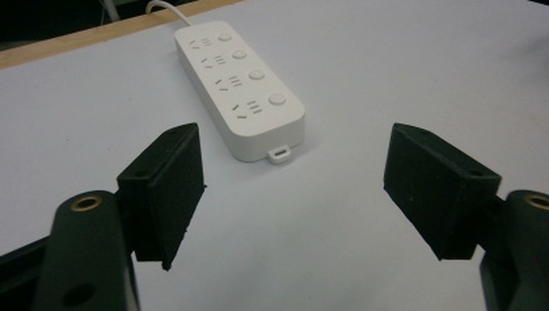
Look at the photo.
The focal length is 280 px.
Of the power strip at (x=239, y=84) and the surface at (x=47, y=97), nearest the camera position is the power strip at (x=239, y=84).
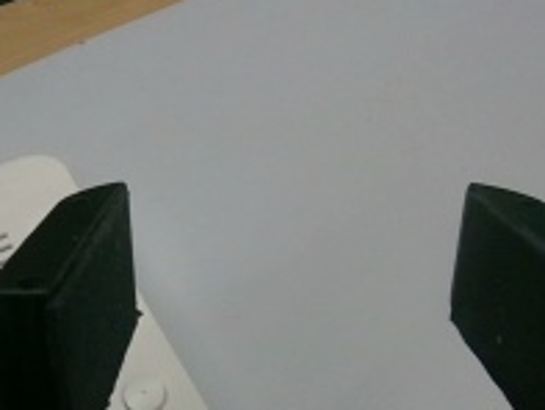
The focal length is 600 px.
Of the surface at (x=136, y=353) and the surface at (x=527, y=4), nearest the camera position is the surface at (x=136, y=353).
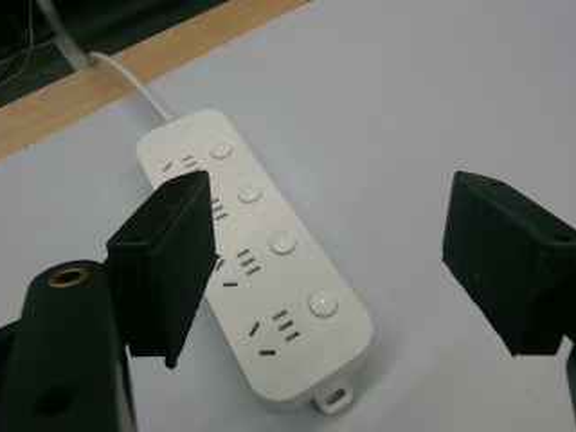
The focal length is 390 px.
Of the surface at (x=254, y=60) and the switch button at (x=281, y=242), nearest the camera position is the switch button at (x=281, y=242).
